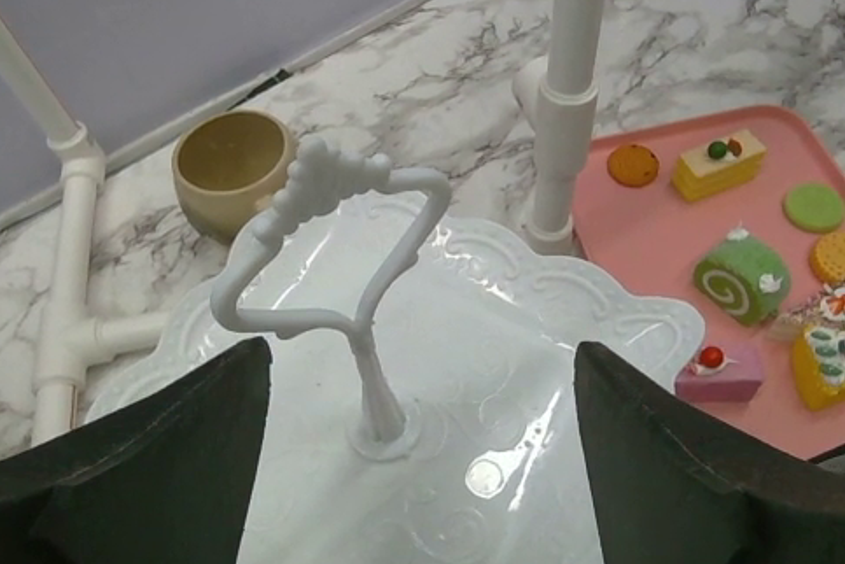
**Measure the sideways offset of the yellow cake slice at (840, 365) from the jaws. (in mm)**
Right by 251 mm.

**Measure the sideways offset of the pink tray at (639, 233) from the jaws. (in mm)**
Right by 153 mm.

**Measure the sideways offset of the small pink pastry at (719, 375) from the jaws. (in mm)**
Right by 176 mm.

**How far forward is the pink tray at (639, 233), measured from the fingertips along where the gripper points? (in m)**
0.28 m.

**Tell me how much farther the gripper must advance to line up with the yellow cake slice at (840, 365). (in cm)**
15 cm.

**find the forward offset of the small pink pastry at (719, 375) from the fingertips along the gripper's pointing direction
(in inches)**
6 in.

